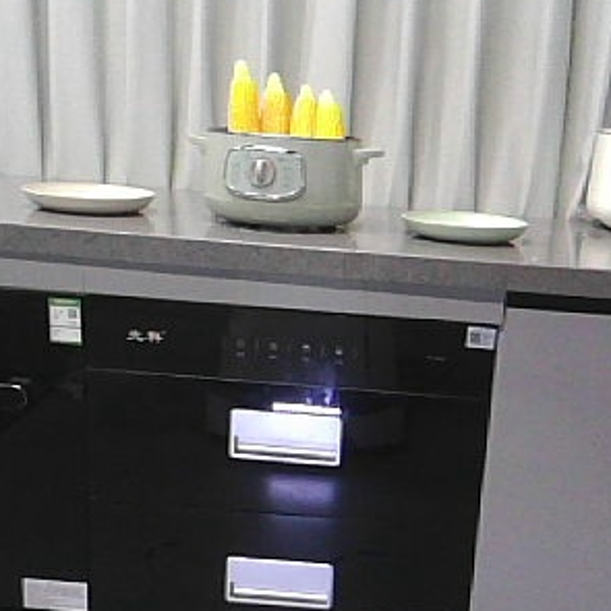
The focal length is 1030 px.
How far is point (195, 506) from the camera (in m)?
1.540
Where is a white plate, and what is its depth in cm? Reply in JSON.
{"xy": [489, 230], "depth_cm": 162.3}
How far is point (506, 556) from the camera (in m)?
1.549
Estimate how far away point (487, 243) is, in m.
1.623
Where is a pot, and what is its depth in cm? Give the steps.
Position in the image: (264, 179)
Opposite edges: (203, 175), (360, 185)
Span in the image = √((360 - 203)² + (185 - 175)²) = 157 px
Physical span ≈ 24.7 cm
Depth = focal length × physical span / span in the image = 1030 × 24.7 / 157 = 162.0 cm
